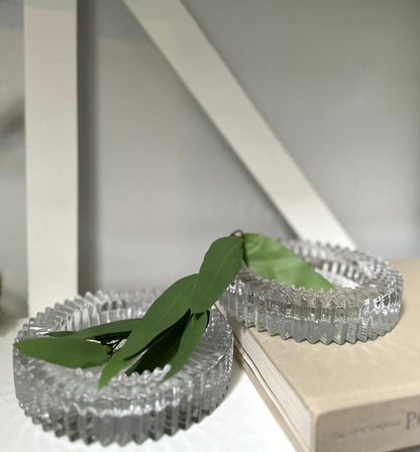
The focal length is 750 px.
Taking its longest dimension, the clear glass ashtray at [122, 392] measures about 0.141 meters.
